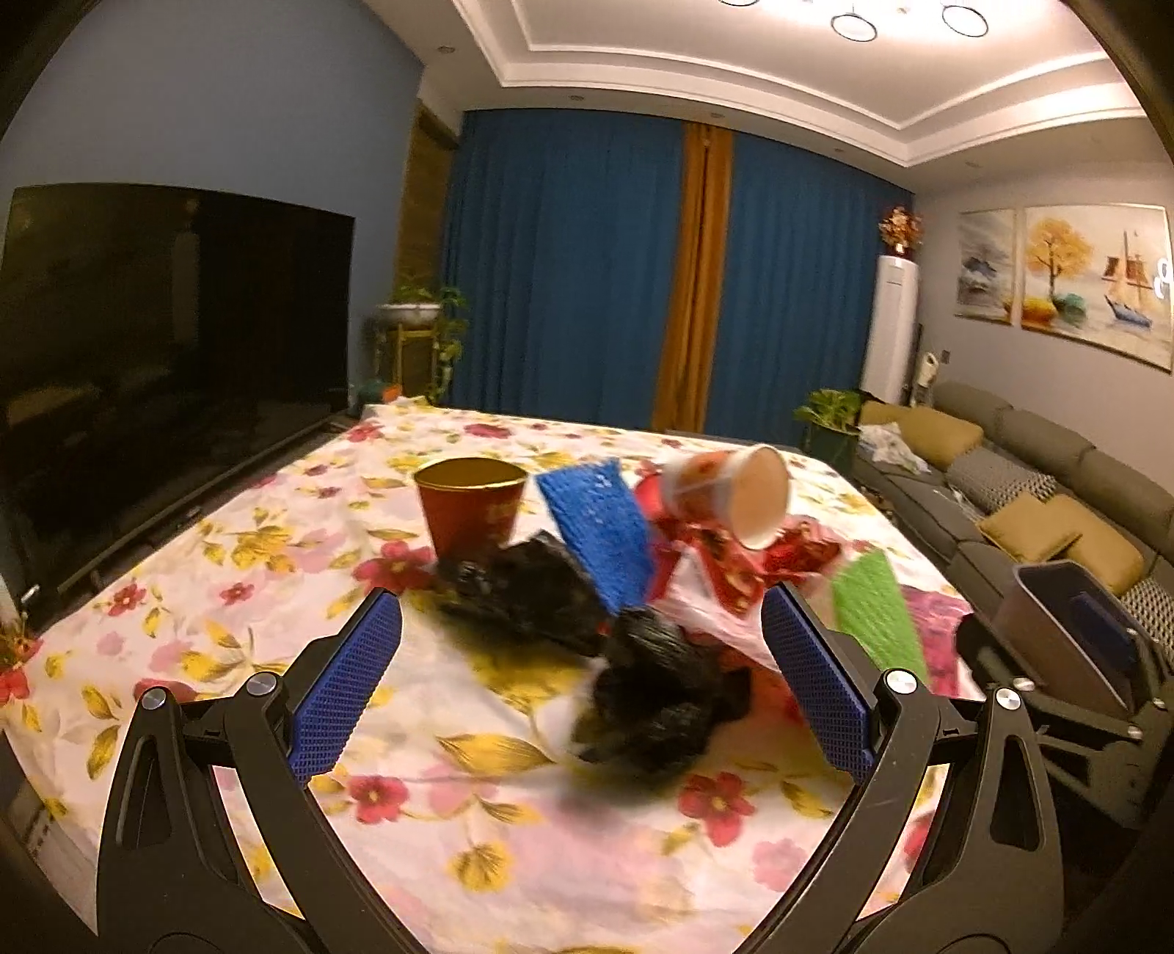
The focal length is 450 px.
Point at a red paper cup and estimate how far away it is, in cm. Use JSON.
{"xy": [470, 498], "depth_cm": 29.2}
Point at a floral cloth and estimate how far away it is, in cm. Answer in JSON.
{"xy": [495, 846], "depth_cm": 13.9}
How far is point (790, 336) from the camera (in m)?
2.956
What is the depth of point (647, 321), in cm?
302.8
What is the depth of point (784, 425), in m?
3.166
